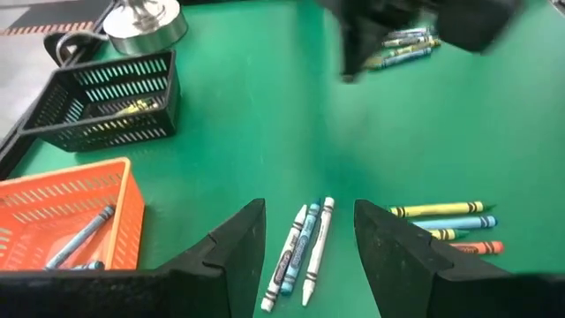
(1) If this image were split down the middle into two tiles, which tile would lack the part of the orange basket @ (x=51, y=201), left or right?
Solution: right
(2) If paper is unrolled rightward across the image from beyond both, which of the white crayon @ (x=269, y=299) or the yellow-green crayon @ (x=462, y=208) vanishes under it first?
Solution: the white crayon
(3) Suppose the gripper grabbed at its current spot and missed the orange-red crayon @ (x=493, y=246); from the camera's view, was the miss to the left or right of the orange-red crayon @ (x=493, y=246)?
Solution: left
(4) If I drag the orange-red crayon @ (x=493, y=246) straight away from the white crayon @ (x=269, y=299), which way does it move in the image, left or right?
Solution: right
